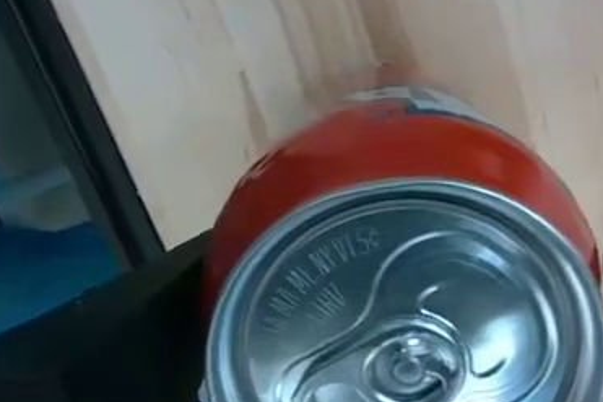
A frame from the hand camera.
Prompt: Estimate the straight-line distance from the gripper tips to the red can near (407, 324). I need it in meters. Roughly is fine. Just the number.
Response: 0.03

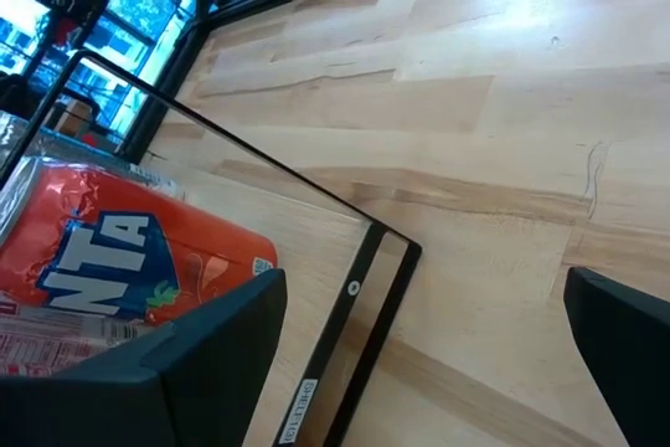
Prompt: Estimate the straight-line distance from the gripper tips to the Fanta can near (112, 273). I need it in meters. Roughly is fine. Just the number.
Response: 0.15

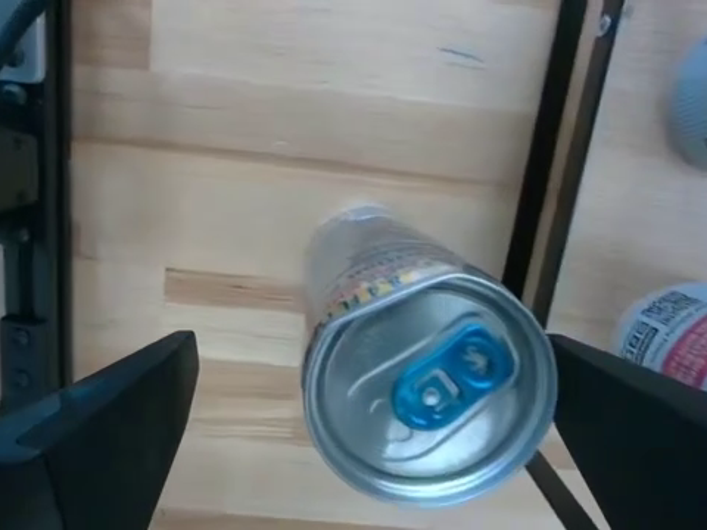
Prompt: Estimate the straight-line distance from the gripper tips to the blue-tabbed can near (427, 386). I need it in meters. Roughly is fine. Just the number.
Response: 0.02

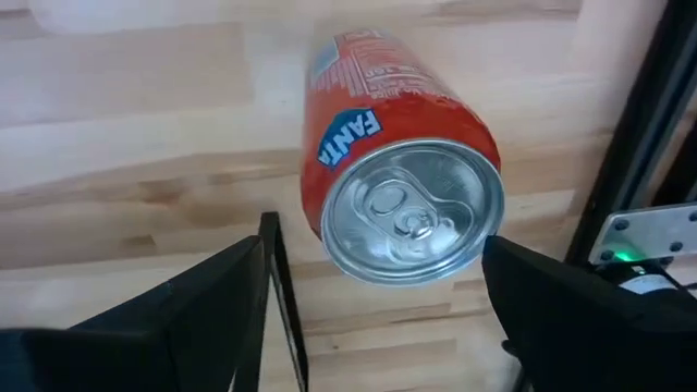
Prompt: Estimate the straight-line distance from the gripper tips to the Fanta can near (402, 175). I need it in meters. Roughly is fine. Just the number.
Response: 0.03

